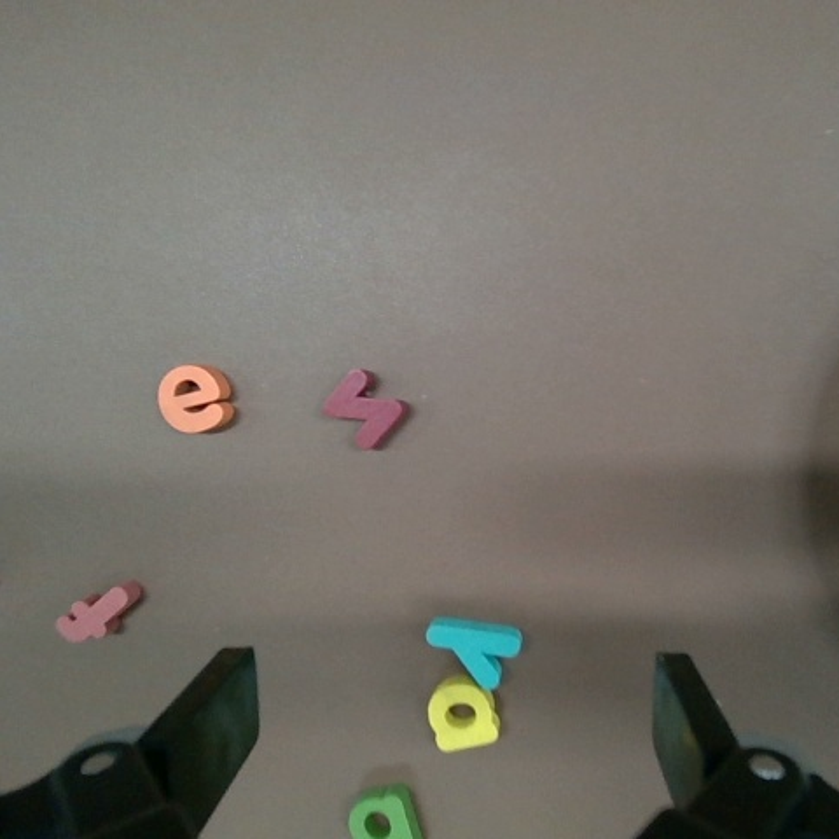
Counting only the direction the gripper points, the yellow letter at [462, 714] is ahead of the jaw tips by 0.091 metres.
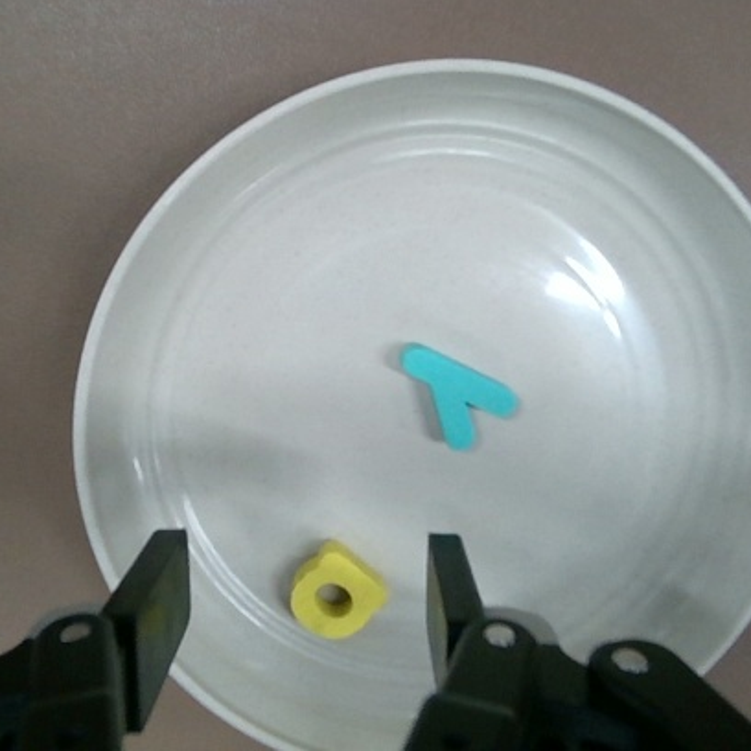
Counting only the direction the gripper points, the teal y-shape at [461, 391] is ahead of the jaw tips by 0.043 metres.
